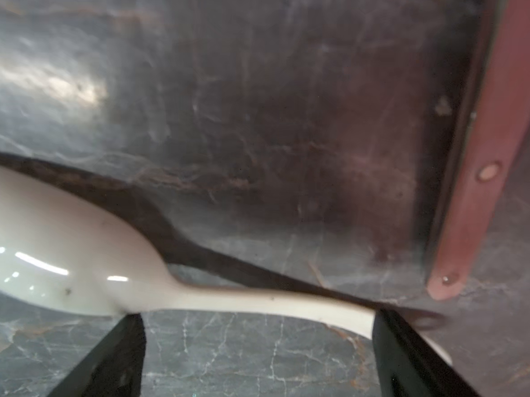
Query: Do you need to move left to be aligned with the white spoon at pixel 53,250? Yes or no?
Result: yes
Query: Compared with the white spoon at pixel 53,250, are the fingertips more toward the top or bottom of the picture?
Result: bottom
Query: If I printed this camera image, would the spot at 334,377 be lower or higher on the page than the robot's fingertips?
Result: lower
